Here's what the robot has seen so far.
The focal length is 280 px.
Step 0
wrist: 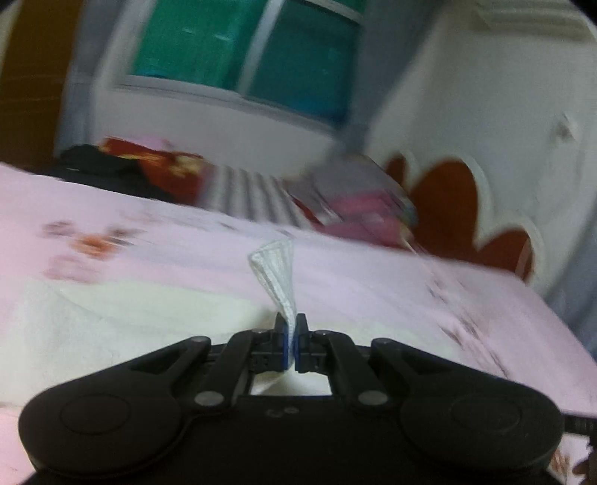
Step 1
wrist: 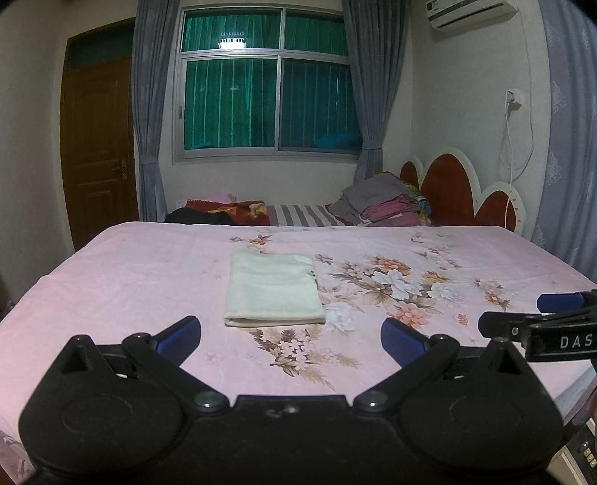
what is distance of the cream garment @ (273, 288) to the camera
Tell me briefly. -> 1.6 ft from the camera.
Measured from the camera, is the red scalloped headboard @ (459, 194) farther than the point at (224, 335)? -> Yes
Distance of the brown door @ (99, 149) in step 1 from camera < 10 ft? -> Yes
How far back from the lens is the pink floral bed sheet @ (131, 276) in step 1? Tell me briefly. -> That's 1.9 ft.
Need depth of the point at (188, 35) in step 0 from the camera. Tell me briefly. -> About 4.1 ft.
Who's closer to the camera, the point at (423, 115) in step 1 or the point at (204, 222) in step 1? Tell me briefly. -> That would be the point at (204, 222) in step 1.
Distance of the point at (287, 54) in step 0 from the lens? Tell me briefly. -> 4.9 ft, roughly.
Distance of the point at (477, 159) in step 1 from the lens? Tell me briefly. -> That's 4.7 ft.
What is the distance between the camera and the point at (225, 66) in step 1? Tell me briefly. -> That's 6.3 ft.
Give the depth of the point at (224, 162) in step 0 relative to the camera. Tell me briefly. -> I'd say 5.6 ft.
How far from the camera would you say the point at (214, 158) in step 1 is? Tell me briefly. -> It's roughly 7.1 ft from the lens.
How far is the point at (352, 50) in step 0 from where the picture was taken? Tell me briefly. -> Approximately 5.0 ft.
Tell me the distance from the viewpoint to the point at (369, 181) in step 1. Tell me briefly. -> Looks like 7.0 ft.
